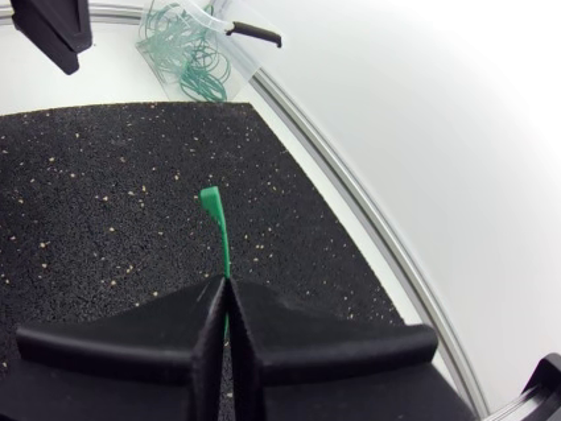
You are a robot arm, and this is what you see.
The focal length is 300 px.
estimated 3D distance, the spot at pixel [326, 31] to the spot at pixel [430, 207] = 42.7cm
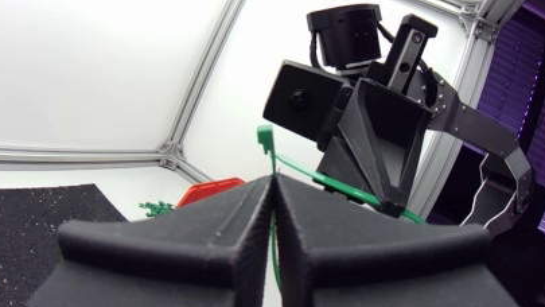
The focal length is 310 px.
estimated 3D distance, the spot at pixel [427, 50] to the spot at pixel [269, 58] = 45.4cm
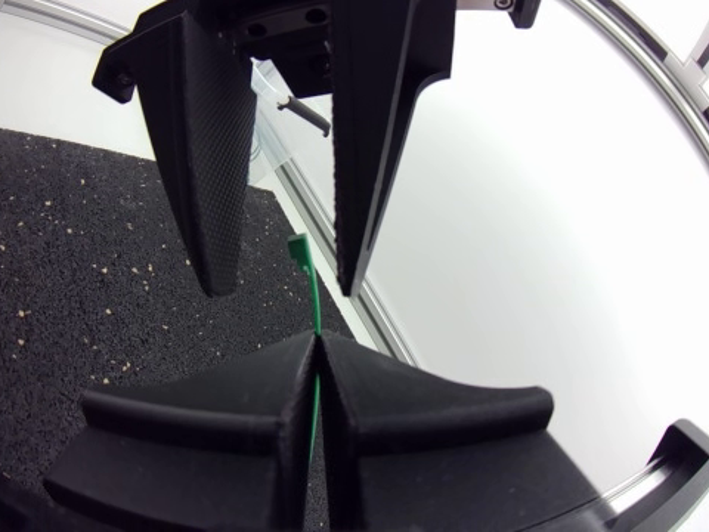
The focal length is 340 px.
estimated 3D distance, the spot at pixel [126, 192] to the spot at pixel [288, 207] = 36.3cm
